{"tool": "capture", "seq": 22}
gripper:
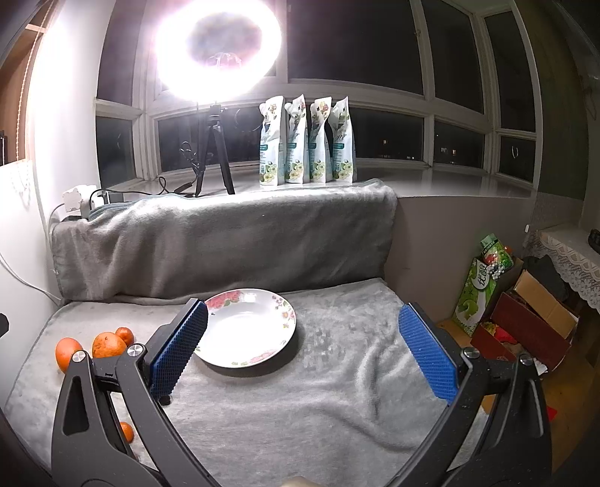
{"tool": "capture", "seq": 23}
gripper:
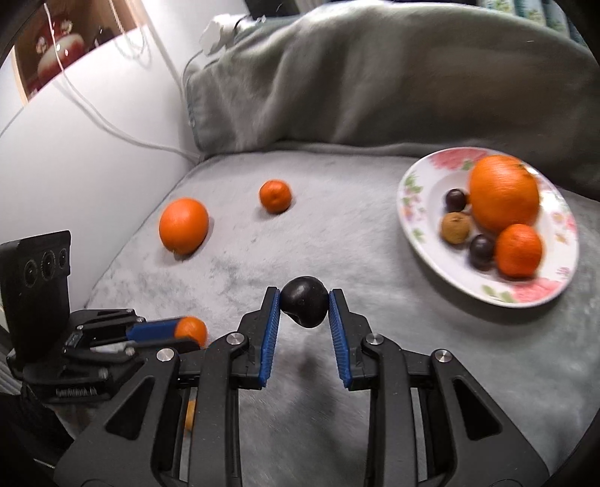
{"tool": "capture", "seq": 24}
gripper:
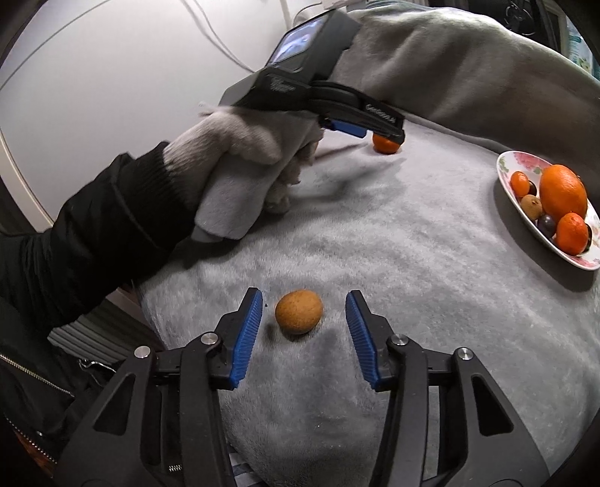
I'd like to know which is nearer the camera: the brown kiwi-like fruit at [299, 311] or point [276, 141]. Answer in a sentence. The brown kiwi-like fruit at [299, 311] is nearer.
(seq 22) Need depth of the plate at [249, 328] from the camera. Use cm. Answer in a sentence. I'd estimate 35.7 cm.
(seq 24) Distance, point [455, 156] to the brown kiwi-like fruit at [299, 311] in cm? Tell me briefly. Around 26.8 cm.
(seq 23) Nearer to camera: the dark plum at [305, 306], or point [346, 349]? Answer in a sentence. Point [346, 349] sits closer.
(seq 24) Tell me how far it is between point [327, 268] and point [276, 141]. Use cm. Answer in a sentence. My estimate is 9.5 cm.
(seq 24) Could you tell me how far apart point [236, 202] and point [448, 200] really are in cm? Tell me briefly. Estimated: 19.0 cm.
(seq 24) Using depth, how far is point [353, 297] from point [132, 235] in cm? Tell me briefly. Looks like 16.3 cm.
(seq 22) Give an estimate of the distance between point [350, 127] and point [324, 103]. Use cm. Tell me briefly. Best guess: 8.8 cm.
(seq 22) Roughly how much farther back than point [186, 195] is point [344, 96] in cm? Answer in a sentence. Point [344, 96] is 55.0 cm farther back.
